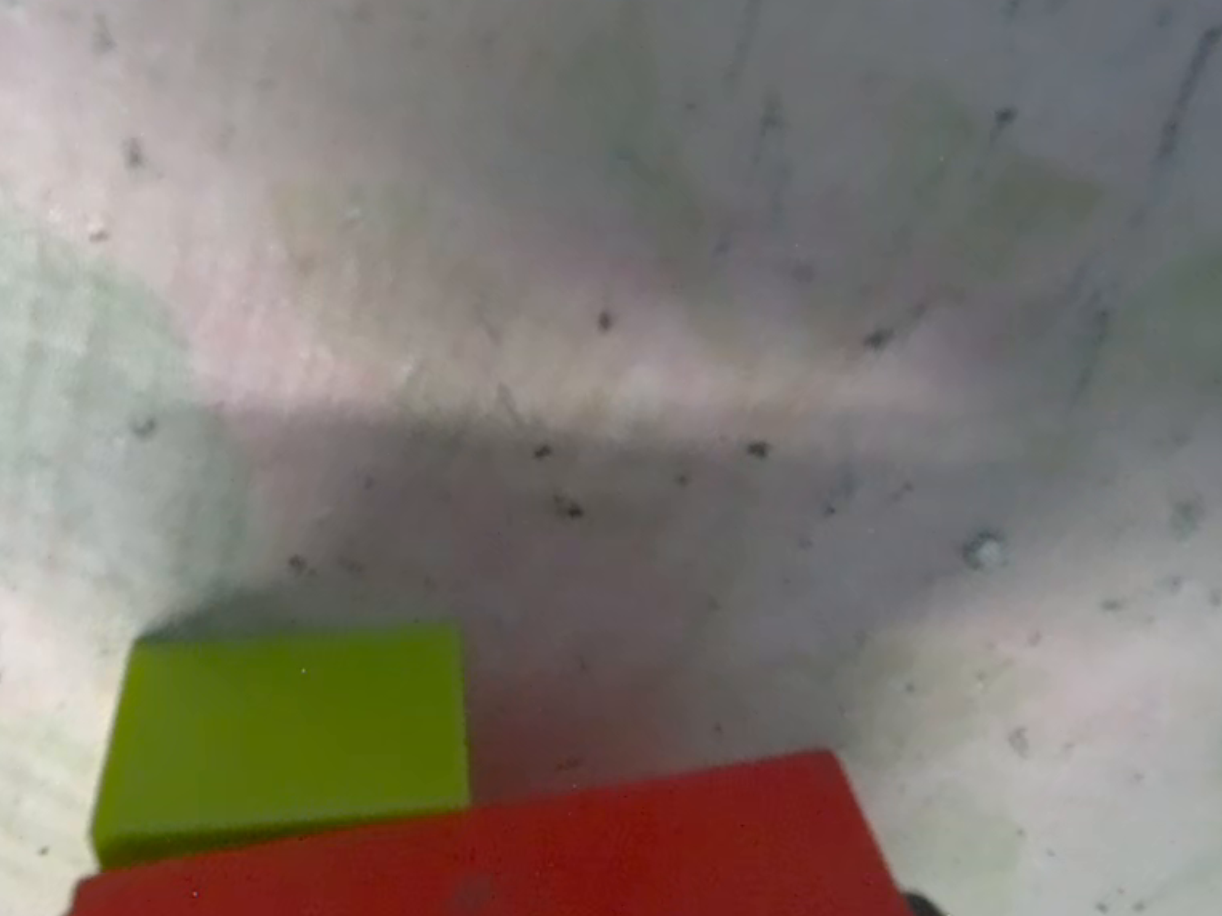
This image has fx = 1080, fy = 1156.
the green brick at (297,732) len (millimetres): 28
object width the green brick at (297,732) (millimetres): 16
